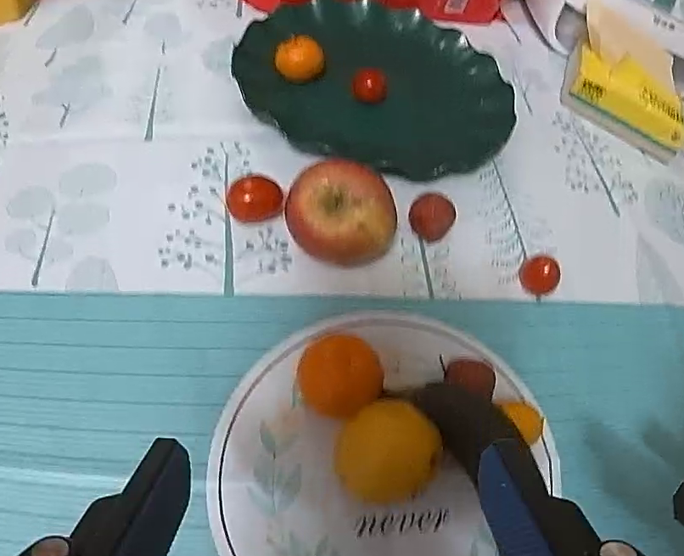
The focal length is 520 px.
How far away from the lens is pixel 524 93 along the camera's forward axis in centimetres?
48.6

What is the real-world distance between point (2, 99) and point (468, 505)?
48.6cm

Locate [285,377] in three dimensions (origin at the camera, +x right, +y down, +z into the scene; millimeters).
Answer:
(-32, 56, 293)

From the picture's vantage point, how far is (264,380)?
11.40 inches

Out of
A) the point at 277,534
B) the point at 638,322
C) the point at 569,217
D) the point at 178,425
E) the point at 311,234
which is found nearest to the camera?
the point at 277,534

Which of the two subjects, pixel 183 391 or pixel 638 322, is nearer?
pixel 183 391

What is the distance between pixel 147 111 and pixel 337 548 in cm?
34.7

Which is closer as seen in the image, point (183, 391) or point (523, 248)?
point (183, 391)

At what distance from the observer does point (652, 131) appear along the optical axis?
0.46m

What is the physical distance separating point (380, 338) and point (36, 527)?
0.23 meters

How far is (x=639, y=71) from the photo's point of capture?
44.3 centimetres

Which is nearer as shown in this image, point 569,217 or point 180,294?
point 180,294

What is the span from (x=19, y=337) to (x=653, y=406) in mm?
432

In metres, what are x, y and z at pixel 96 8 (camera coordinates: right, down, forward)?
(-0.261, -0.297, 0.466)

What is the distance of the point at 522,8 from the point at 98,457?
0.69 m

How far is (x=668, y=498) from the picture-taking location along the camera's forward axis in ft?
0.94

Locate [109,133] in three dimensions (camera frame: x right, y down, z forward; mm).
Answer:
(-180, -115, 370)

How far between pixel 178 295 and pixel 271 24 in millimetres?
282

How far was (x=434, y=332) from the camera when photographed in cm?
32.5

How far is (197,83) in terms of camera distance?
0.41 meters

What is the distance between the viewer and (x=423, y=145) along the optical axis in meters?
0.40

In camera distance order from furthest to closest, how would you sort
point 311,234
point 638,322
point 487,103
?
1. point 487,103
2. point 638,322
3. point 311,234

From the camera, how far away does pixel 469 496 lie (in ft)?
0.90
